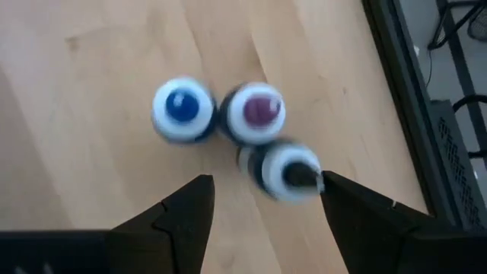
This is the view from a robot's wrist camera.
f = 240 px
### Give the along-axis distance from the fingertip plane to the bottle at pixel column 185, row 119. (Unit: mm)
About 8 millimetres along the axis.

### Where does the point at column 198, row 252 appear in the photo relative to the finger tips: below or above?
The point at column 198, row 252 appears below the finger tips in the photo.

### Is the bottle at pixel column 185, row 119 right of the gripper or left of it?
Left!

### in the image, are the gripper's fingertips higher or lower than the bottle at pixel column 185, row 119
The gripper's fingertips are lower in the image.

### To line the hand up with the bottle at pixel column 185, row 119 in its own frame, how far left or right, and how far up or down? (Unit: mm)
Move 37 millimetres to the left and 26 millimetres up.

